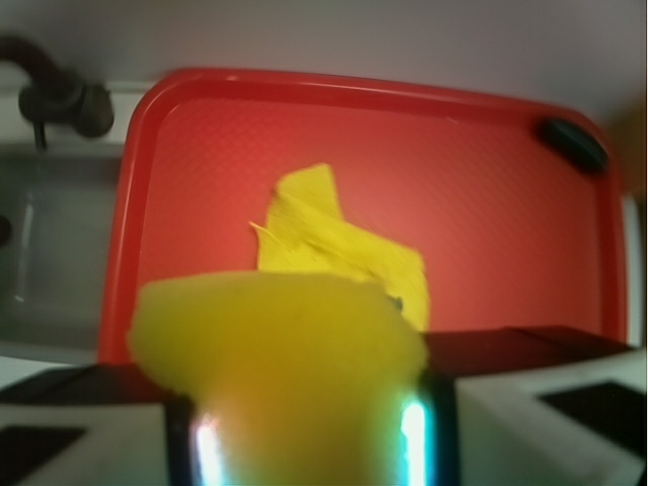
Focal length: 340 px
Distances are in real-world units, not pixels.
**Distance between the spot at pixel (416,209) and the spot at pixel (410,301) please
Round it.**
7 cm

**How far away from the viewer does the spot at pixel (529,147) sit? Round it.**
28 cm

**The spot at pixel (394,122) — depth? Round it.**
28 cm

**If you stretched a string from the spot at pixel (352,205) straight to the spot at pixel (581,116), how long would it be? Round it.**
23 cm

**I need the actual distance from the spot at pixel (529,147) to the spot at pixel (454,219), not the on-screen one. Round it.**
10 cm

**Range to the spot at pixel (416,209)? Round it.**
27 cm

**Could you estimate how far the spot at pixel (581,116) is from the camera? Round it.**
28 cm

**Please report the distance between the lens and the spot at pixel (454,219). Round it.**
27 cm

